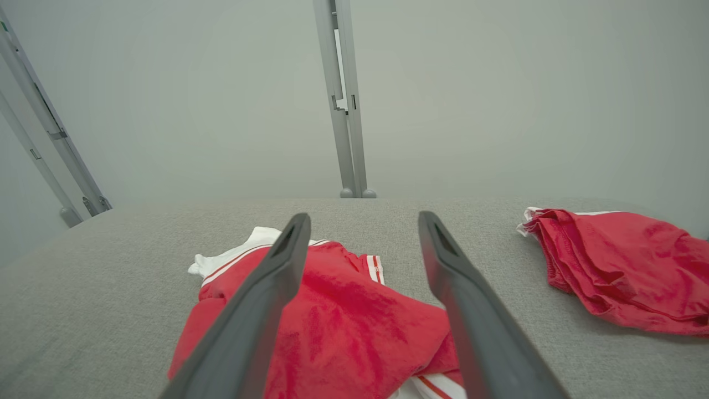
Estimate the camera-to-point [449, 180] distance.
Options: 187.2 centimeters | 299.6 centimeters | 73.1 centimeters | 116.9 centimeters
73.1 centimeters
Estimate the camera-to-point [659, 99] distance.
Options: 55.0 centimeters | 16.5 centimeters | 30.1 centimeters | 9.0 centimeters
55.0 centimeters
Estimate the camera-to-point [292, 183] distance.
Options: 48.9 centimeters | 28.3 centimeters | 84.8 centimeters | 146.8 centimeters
84.8 centimeters
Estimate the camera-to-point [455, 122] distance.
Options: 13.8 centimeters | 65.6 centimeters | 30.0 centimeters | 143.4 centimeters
65.6 centimeters
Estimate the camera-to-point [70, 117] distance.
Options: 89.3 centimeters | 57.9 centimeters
89.3 centimeters
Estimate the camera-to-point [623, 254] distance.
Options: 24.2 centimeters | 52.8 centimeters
24.2 centimeters
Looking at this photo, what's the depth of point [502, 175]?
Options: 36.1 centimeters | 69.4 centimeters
69.4 centimeters
